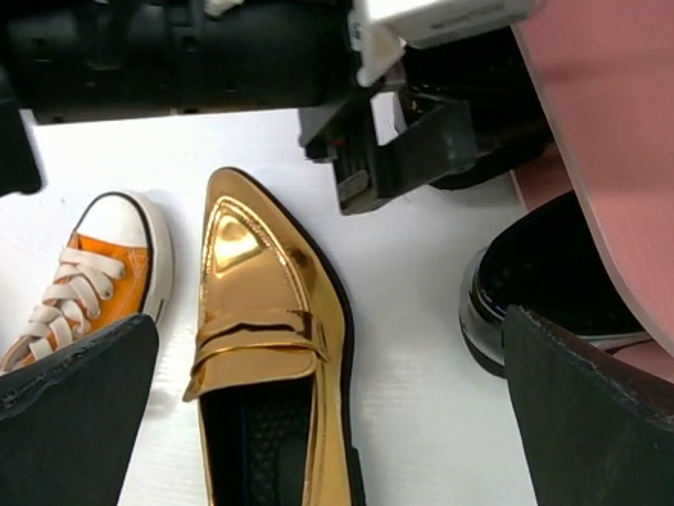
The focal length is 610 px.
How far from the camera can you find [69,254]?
1.481 feet

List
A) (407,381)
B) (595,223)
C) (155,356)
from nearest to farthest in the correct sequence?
(155,356), (595,223), (407,381)

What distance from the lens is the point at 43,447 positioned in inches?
3.79

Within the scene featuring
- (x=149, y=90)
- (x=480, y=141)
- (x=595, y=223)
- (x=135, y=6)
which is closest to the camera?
(x=135, y=6)

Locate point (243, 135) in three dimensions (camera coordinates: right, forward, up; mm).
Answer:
(-78, 508, 99)

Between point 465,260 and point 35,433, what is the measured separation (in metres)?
0.364

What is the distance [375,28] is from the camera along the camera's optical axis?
162mm

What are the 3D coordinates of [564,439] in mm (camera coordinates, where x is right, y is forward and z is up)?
(41, 107, -33)

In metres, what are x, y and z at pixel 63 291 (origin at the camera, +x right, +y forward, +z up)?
(-0.196, 0.435, -0.027)

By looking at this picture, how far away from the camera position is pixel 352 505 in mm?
367

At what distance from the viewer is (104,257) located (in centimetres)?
44.4

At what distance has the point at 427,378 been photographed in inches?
16.21

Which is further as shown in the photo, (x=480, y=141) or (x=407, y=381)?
(x=407, y=381)

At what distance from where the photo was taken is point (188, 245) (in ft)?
1.606

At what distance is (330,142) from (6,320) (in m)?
0.381

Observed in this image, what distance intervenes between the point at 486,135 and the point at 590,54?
118 mm

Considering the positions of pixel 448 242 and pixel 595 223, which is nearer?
pixel 595 223

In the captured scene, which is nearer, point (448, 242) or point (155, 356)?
point (155, 356)

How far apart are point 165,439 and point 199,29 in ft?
1.096

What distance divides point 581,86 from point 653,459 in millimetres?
205

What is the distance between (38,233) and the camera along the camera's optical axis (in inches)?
20.92

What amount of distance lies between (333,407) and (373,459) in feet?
0.211

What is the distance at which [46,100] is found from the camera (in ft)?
0.631
